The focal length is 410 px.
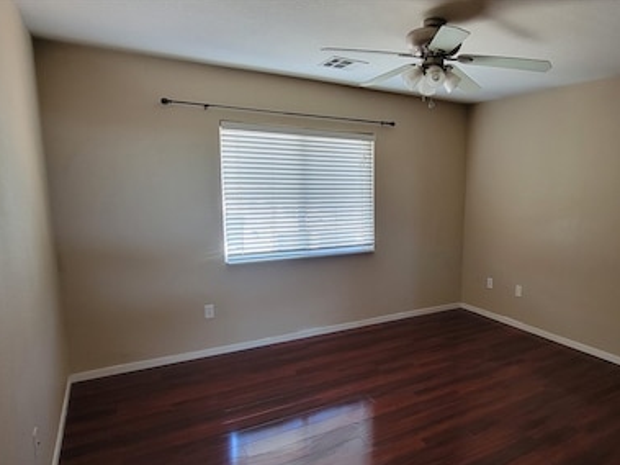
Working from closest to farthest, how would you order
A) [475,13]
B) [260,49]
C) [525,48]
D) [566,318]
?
[475,13], [525,48], [260,49], [566,318]

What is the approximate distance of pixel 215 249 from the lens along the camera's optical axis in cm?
353

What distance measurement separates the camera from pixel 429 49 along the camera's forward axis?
210cm

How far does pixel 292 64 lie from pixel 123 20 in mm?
1104

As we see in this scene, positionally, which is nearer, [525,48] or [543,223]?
[525,48]

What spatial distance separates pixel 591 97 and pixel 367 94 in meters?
1.95

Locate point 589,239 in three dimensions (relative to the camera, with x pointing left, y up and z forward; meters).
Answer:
(-2.40, -0.06, 3.14)

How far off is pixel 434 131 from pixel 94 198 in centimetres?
306

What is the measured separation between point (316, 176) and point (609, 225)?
254cm

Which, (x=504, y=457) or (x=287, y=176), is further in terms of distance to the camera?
(x=287, y=176)

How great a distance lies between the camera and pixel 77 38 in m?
2.88

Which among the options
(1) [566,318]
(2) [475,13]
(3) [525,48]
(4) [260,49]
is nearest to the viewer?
(2) [475,13]

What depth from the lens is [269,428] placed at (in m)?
2.52

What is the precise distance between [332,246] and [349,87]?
1469 mm

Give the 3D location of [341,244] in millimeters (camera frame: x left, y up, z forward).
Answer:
(-328, -118, 3957)

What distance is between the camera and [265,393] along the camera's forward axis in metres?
2.93

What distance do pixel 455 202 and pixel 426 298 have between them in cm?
113

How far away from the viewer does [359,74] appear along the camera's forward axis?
10.9ft

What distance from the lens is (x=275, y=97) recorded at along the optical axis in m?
3.54

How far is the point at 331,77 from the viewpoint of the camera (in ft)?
11.4

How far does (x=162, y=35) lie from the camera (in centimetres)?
269

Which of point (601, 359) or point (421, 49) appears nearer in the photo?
point (421, 49)

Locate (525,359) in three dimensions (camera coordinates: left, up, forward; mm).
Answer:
(-1800, -1059, 3148)
